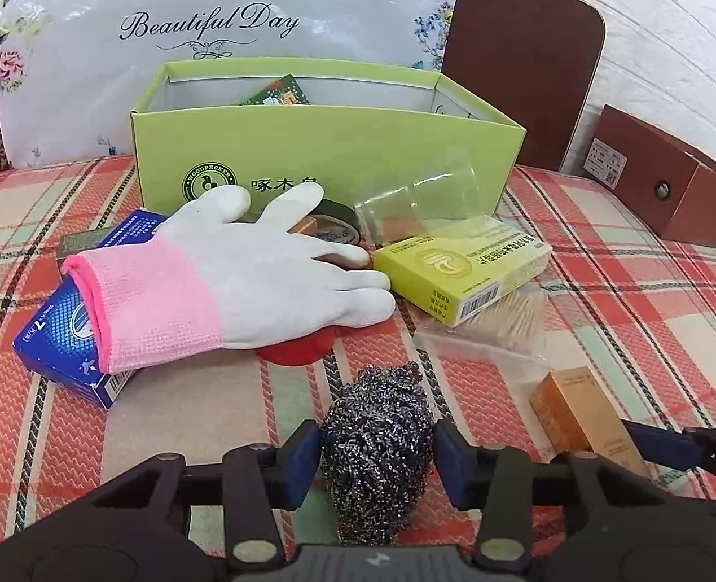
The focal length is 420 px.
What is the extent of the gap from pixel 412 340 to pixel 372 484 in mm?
114

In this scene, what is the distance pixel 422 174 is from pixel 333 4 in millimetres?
210

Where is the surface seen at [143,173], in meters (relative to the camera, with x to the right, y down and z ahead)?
(-0.136, -0.076, 0.234)

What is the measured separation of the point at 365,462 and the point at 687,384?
274 mm

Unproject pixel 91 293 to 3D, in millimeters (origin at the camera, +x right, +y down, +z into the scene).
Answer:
(-112, -1, 151)

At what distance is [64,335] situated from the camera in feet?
0.483

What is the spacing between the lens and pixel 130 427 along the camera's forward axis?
162 mm

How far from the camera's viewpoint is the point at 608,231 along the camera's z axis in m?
0.389

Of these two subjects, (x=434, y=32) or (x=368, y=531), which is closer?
(x=368, y=531)

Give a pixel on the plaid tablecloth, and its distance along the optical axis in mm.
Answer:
(637, 295), 317 mm

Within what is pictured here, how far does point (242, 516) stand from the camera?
0.068 m

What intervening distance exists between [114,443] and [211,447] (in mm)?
46

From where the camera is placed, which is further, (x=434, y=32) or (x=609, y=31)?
(x=609, y=31)

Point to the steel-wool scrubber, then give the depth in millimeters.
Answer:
(378, 453), 129 millimeters

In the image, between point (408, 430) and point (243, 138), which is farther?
point (243, 138)

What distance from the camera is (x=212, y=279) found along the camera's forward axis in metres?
0.182

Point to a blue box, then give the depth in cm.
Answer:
[67, 340], 14.6 cm

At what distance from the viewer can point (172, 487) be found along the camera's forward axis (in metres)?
0.078

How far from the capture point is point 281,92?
0.344m

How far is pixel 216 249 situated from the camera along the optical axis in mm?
196

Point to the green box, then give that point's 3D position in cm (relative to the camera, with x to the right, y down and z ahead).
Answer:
[327,143], at (-2.0, -9.6, 25.9)
